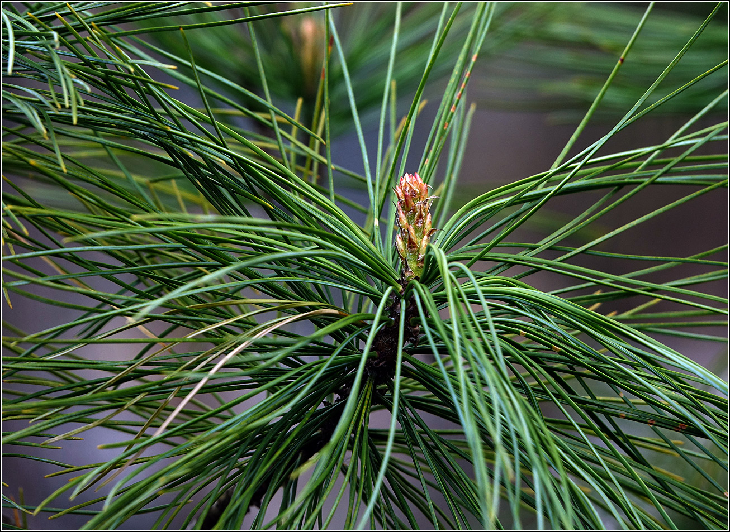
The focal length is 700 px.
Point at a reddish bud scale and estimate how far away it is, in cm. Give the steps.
Pixel: (413, 224)
Endpoints: (412, 278), (413, 173)
Size in the image = √((413 − 412)² + (278 − 173)²) = 105 px
Physical size ≈ 3.1 cm
Distance = focal length × physical size ÷ size in the image = 700 × 3.1 ÷ 105 = 20.7 cm
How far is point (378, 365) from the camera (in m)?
0.208
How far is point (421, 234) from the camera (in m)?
0.208
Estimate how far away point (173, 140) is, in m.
0.191
